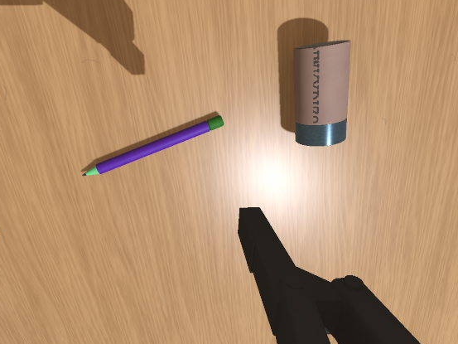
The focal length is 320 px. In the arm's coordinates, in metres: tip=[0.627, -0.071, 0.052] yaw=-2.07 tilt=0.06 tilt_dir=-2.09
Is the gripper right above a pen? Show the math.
Pen: at (156, 146)
Spot straight below the gripper: (137, 143)
Gap right in the picture ≈ 0.014 m
Gap up in the picture ≈ 0.000 m
Picture right, in the arm's axes = (cos(yaw), sin(yaw)) = (cos(-2.07), sin(-2.07)) = (-0.479, -0.878)
Picture up, in the arm's axes = (-sin(yaw), cos(yaw)) = (0.878, -0.479)
Move = gap right × picture right + gap up × picture up = 0.014 × (-0.479, -0.878) + 0.000 × (0.878, -0.479) = (-0.007, -0.012) m
Goal = tip + move = (0.627, -0.071) + (-0.007, -0.012) = (0.620, -0.083) m
Distance to move = √((-0.007)² + (-0.012)²) = 0.014 m
Lined up (within 0.02 m)? 0.014 < 0.02, so yes
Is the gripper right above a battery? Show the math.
Battery: at (321, 92)
Spot straight below the gripper: (137, 143)
Gap right in the picture ≈ 0.116 m
Gap up in the picture ≈ 0.038 m
Picture right, in the arm's axes = (cos(yaw), sin(yaw)) = (cos(-2.07), sin(-2.07)) = (-0.479, -0.878)
Picture up, in the arm's axes = (-sin(yaw), cos(yaw)) = (0.878, -0.479)
Move = gap right × picture right + gap up × picture up = 0.116 × (-0.479, -0.878) + 0.038 × (0.878, -0.479) = (-0.022, -0.120) m
Goal = tip + move = (0.627, -0.071) + (-0.022, -0.120) = (0.605, -0.191) m
Distance to move = √((-0.022)² + (-0.120)²) = 0.122 m
Lined up (within 0.02 m)? 0.122 ≥ 0.02, so no
